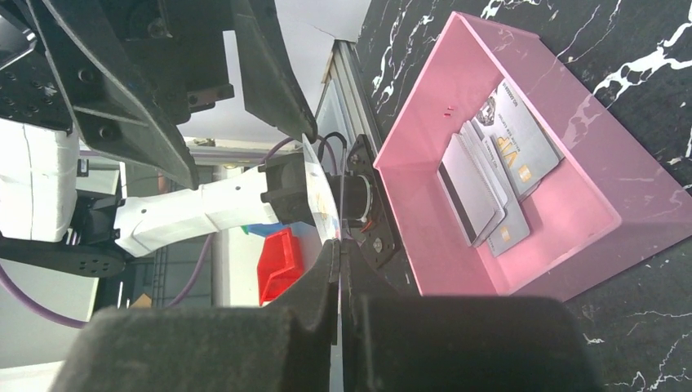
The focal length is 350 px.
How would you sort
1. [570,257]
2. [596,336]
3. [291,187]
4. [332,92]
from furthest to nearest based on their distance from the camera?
1. [332,92]
2. [291,187]
3. [596,336]
4. [570,257]

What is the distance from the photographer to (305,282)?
0.096m

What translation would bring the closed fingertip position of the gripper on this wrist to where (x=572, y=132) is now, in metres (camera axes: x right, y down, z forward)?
(0.119, -0.050, 0.023)

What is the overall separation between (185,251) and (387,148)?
2.345 metres

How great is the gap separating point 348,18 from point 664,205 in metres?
0.558

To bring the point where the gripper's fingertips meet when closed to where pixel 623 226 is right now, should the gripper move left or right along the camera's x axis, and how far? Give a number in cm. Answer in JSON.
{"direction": "right", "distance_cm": 11.7}

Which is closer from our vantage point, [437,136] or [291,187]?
[437,136]

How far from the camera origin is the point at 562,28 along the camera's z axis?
238 mm

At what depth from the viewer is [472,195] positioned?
0.969ft

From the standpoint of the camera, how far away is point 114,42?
15.4cm

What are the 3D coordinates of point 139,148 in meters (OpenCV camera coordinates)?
(-0.107, -0.027, 0.183)

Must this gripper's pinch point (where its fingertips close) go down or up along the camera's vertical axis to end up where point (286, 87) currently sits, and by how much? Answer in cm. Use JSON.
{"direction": "up", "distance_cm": 8.0}

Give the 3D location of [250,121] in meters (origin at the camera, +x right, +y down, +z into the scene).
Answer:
(-0.205, -0.166, 0.749)

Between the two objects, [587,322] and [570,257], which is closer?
[570,257]

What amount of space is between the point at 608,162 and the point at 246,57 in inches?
8.00

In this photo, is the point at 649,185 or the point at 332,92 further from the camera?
the point at 332,92

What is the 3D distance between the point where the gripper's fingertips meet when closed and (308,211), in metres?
0.297

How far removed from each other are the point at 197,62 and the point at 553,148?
235 mm

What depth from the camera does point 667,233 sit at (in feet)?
0.530

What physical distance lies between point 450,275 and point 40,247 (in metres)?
0.429

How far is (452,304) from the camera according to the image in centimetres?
3.3

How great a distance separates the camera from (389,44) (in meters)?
0.469

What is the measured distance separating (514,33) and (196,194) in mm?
376

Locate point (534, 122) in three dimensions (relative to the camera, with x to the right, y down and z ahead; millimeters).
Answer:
(131, -54, 245)

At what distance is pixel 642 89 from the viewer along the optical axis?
193mm

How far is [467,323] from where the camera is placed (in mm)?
32

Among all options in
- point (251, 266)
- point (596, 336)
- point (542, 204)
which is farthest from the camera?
point (251, 266)
